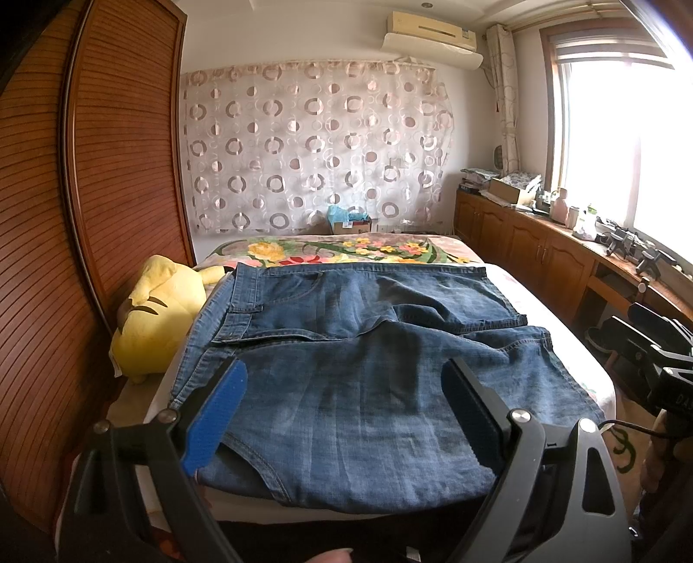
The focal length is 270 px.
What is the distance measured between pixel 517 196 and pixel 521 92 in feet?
3.399

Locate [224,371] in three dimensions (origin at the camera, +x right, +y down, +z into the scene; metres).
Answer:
(-0.048, 0.033, 0.095)

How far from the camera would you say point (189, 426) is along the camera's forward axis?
6.1 centimetres

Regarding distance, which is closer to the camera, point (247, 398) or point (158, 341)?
point (247, 398)

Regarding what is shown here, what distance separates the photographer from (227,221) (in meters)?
2.012

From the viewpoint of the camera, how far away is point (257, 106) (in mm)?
1600

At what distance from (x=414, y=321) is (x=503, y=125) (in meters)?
2.225

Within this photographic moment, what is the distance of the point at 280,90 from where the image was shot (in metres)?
1.568

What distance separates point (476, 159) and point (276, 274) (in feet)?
7.597

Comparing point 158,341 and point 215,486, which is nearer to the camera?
point 215,486

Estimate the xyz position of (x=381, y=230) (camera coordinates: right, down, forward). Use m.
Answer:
(0.311, -0.485, 2.196)

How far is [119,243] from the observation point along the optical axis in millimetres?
619

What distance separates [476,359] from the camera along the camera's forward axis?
0.953 feet

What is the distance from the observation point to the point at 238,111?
159.4 cm

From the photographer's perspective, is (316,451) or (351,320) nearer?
(316,451)

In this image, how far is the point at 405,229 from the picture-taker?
2.211m

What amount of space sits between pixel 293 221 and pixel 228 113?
1.063m
